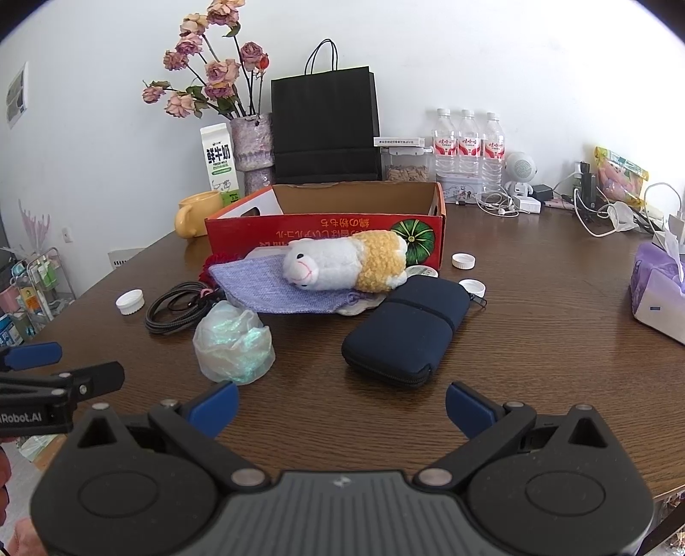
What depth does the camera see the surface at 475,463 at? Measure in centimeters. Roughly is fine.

6 cm

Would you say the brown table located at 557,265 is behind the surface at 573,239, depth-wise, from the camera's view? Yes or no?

No

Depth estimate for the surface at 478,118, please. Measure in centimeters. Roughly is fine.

64 cm

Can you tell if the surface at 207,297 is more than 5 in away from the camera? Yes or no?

Yes

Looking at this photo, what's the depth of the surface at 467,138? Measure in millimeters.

656 mm

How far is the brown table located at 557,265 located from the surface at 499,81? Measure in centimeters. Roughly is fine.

56 cm

